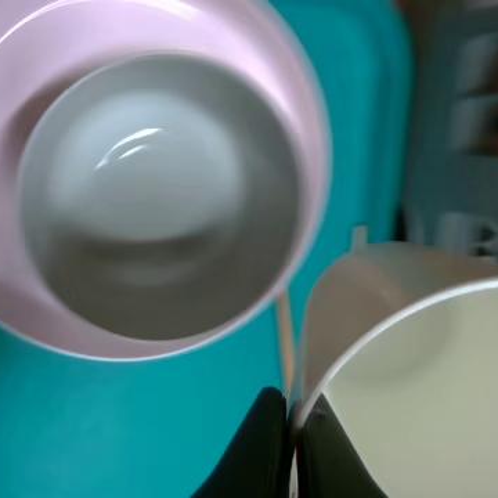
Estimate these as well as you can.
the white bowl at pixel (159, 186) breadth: 5 inches
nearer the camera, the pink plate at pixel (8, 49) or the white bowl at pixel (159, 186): The pink plate
